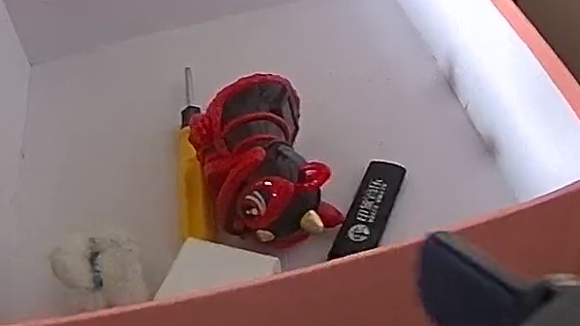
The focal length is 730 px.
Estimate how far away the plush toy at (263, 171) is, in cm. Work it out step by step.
Actual size: about 9.2 cm
Edge pixels: (230, 84), (291, 243)
Size in the image = sqrt((291 - 230)^2 + (243 - 84)^2) = 170 px
Distance = focal length * actual size / size in the image = 730 * 9.2 / 170 = 39.5 cm
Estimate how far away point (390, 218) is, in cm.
39.3
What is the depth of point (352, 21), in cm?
53.3
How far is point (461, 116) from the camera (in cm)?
43.8
